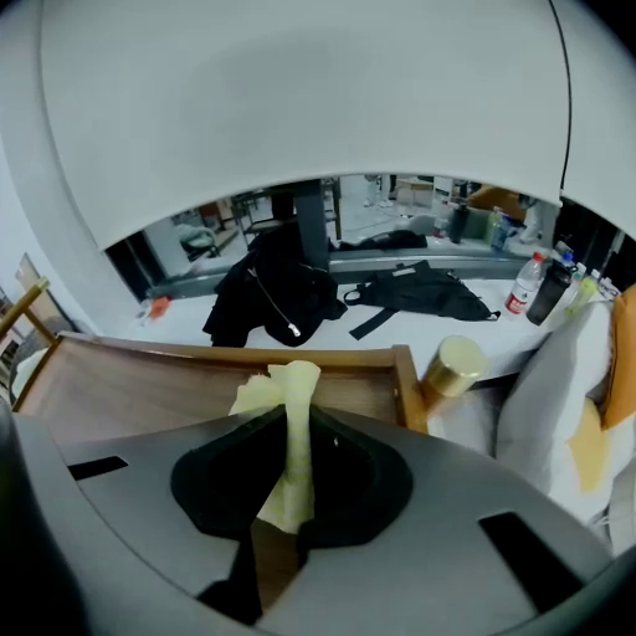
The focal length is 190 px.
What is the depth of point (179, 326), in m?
0.667
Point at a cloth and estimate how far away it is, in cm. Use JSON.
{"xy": [258, 389], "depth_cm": 12.6}
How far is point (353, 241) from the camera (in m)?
0.826
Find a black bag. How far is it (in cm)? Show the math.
Location: (272, 290)
Opposite edges: (211, 336), (312, 268)
Apparent span = √((312 - 211)² + (336 - 268)²) = 122 px
True span ≈ 37.9 cm
Distance = focal length · true span / apparent span = 190 · 37.9 / 122 = 59.0 cm
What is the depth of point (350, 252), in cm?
72.6
